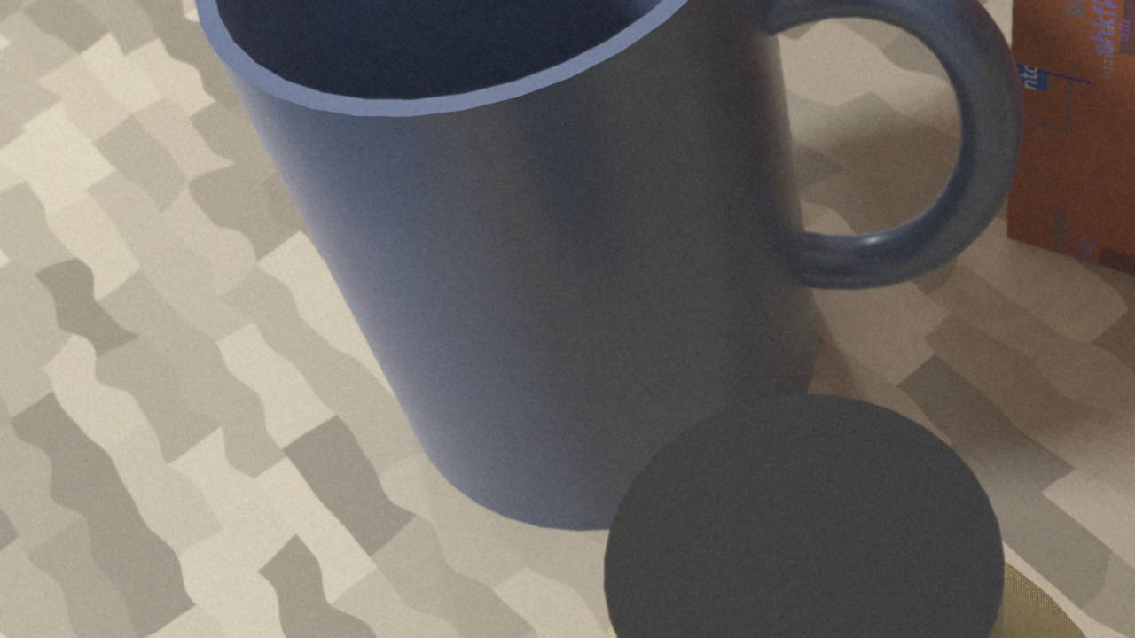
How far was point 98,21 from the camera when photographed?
1.323ft

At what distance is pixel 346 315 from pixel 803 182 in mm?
101

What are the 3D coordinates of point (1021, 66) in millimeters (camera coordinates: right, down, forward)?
(78, -43, 257)

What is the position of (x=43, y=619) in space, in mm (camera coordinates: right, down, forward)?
(-100, 58, 287)

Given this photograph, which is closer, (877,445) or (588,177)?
(877,445)

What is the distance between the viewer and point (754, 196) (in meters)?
0.231

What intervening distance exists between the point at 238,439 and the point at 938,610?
0.217m

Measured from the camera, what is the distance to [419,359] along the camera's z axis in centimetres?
24.3

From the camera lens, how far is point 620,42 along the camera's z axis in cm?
19.2

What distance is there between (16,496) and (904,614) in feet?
0.795

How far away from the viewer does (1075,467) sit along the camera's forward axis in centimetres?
26.1

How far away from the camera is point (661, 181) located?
0.211 m

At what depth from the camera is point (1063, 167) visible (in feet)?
0.886

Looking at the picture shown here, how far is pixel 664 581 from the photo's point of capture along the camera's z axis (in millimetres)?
114

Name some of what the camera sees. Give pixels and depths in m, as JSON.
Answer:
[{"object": "mug", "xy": [585, 212], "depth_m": 0.209}]

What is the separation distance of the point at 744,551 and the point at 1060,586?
0.152 metres

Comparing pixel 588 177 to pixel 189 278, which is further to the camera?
pixel 189 278

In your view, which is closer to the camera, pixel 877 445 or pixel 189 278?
pixel 877 445
